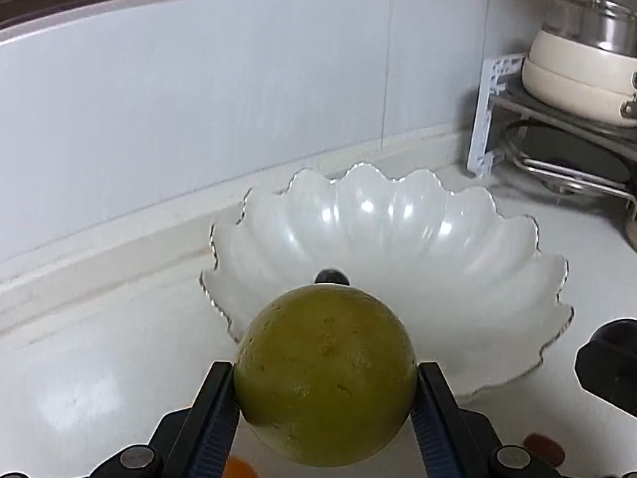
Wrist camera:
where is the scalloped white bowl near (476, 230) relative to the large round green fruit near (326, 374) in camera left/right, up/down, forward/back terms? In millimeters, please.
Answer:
Right 144 mm, up 52 mm, forward 315 mm.
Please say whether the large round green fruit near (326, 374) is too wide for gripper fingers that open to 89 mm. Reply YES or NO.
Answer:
NO.
